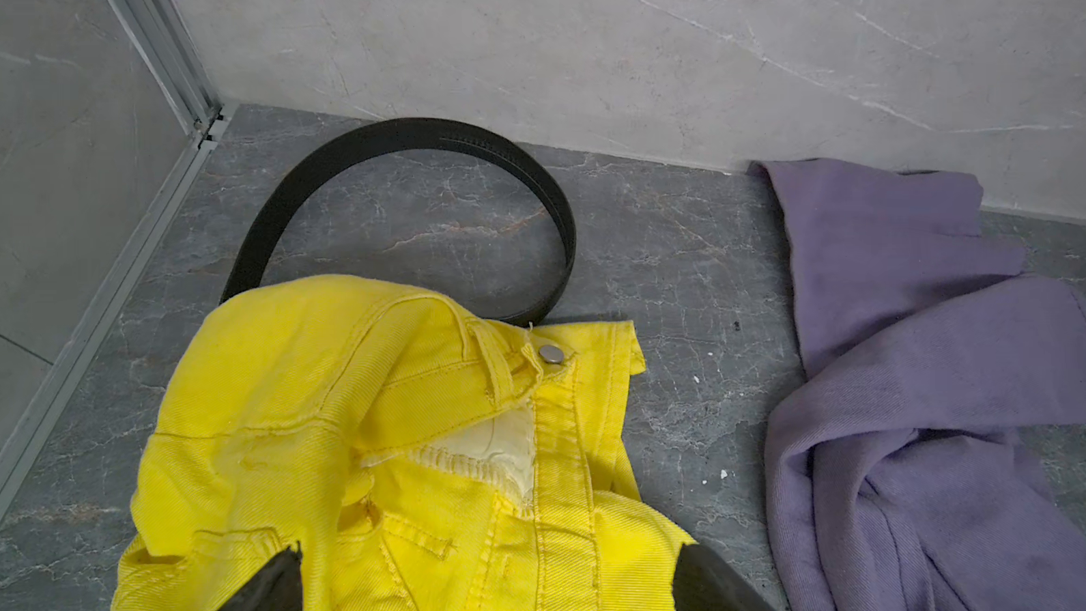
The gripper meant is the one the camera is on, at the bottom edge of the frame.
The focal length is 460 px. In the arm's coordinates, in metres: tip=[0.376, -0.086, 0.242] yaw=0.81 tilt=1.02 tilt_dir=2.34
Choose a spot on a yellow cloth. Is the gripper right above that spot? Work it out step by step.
Yellow cloth: pixel (373, 428)
Spot straight below the gripper: (473, 605)
Offset right in the image ≈ -0.053 m
Offset up in the image ≈ 0.072 m
Image right, in the arm's axes = (cos(yaw), sin(yaw)) = (cos(0.81), sin(0.81)) = (0.689, 0.724)
Image up, in the arm's axes = (-sin(yaw), cos(yaw)) = (-0.724, 0.689)
Move = offset right * image right + offset up * image up = -0.053 * (0.689, 0.724) + 0.072 * (-0.724, 0.689) = (-0.089, 0.011) m
New position = tip + move = (0.376, -0.086) + (-0.089, 0.011) = (0.287, -0.075) m
Length of the move = sqrt((-0.089)^2 + 0.011^2) = 0.090 m
Lined up (within 0.02 m)? 0.090 >= 0.02, so no
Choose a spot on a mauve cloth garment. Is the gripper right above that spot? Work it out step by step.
Mauve cloth garment: pixel (955, 595)
Spot straight below the gripper: (473, 605)
Offset right in the image ≈ 0.303 m
Offset up in the image ≈ 0.007 m
Image right, in the arm's axes = (cos(yaw), sin(yaw)) = (cos(0.81), sin(0.81)) = (0.689, 0.724)
Image up, in the arm's axes = (-sin(yaw), cos(yaw)) = (-0.724, 0.689)
Move = offset right * image right + offset up * image up = 0.303 * (0.689, 0.724) + 0.007 * (-0.724, 0.689) = (0.204, 0.224) m
New position = tip + move = (0.376, -0.086) + (0.204, 0.224) = (0.580, 0.138) m
Length of the move = sqrt(0.204^2 + 0.224^2) = 0.303 m
Lined up (within 0.02 m)? 0.303 >= 0.02, so no
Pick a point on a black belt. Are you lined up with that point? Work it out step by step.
Black belt: pixel (395, 134)
Spot straight below the gripper: (473, 605)
Offset right in the image ≈ -0.084 m
Offset up in the image ≈ 0.378 m
Image right, in the arm's axes = (cos(yaw), sin(yaw)) = (cos(0.81), sin(0.81)) = (0.689, 0.724)
Image up, in the arm's axes = (-sin(yaw), cos(yaw)) = (-0.724, 0.689)
Move = offset right * image right + offset up * image up = -0.084 * (0.689, 0.724) + 0.378 * (-0.724, 0.689) = (-0.332, 0.200) m
New position = tip + move = (0.376, -0.086) + (-0.332, 0.200) = (0.044, 0.114) m
Length of the move = sqrt((-0.332)^2 + 0.200^2) = 0.388 m
Lined up (within 0.02 m)? 0.388 >= 0.02, so no
